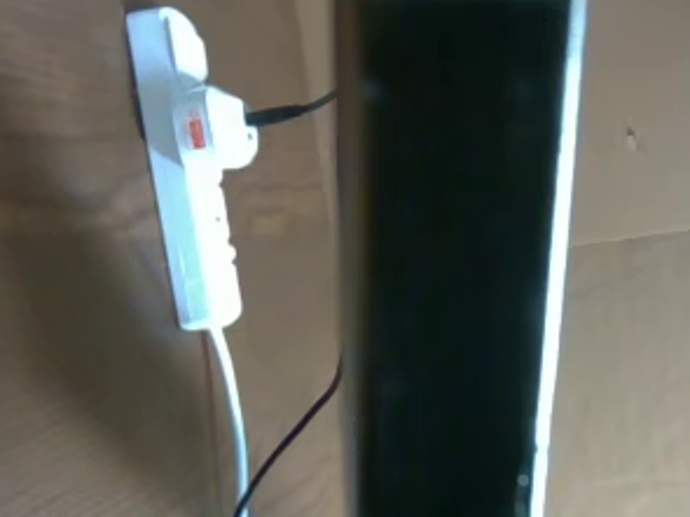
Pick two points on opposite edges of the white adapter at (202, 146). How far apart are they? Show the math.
True span ≈ 21.3 cm
Edges: (179, 13), (233, 322)
Span in pixels = √((233 - 179)² + (322 - 13)²) = 314 px
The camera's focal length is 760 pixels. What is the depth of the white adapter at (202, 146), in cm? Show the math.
Distance = focal length · true span / span in pixels = 760 · 21.3 / 314 = 51.6 cm
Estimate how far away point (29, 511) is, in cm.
33.6
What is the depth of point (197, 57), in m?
0.52
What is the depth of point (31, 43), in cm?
38.2
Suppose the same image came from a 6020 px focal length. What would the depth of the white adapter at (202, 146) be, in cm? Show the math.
Distance = focal length · true span / span in pixels = 6020 · 21.3 / 314 = 408.4 cm
